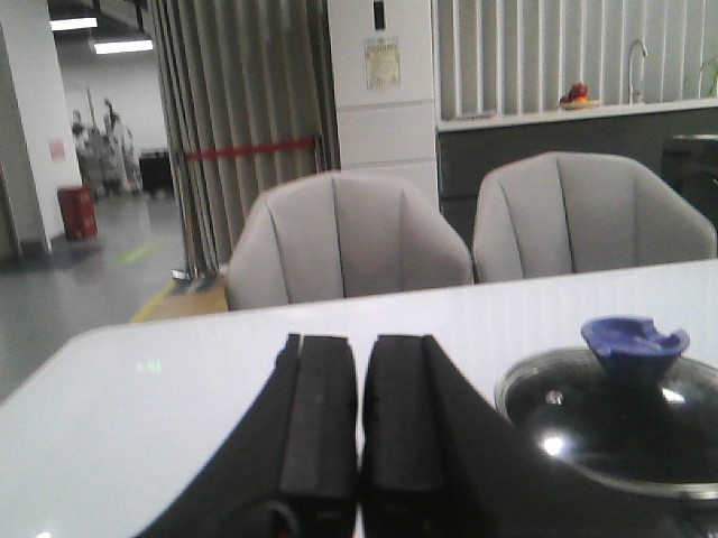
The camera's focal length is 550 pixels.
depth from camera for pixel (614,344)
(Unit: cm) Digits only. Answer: 34.9
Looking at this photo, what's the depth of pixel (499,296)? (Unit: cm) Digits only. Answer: 84.6
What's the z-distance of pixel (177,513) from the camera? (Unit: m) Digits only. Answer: 0.065
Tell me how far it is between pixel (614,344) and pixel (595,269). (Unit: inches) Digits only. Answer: 36.6
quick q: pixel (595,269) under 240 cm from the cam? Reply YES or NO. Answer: YES
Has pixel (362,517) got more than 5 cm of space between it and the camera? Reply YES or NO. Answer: YES
